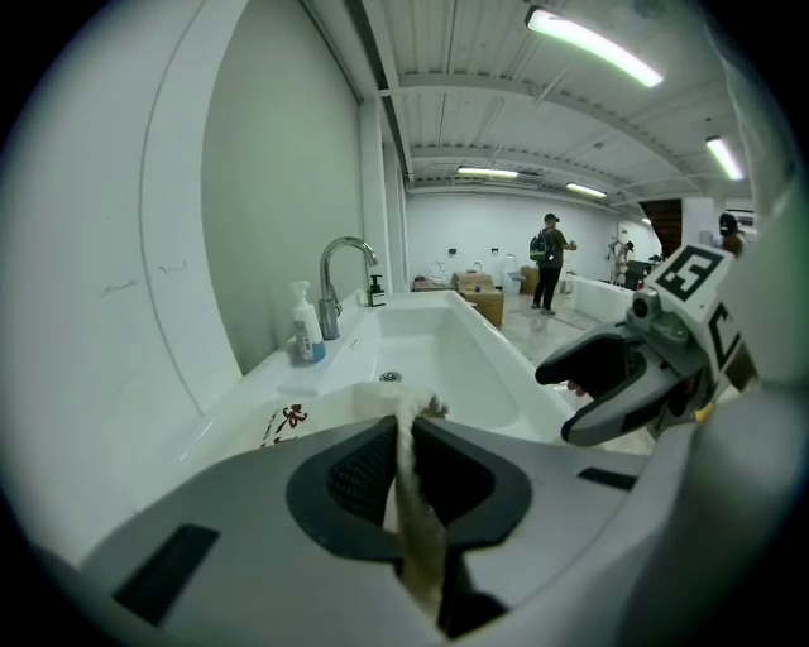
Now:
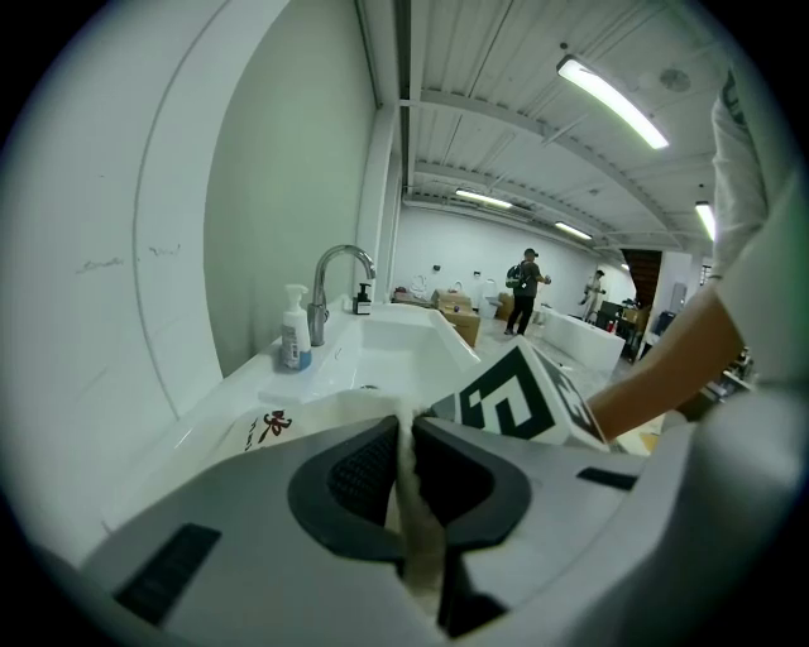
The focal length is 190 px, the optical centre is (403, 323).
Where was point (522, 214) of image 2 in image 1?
[530, 181]
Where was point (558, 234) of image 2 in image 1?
[571, 196]
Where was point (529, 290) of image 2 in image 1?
[556, 260]
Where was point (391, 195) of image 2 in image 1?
[392, 185]
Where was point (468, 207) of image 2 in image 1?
[474, 184]
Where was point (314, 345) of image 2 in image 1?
[328, 338]
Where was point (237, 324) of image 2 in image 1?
[256, 329]
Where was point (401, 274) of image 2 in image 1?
[417, 263]
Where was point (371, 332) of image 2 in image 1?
[387, 322]
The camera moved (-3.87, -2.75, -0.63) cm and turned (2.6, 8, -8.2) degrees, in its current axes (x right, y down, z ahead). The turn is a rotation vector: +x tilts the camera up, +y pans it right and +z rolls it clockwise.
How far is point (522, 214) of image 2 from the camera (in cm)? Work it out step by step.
Same point in image 1: (530, 181)
Lens distortion: too large to triangulate
Depth by eye ≈ 383.2 cm
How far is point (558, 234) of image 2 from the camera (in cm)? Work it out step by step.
Same point in image 1: (571, 196)
Lens distortion: too large to triangulate
Depth by eye ≈ 403.8 cm
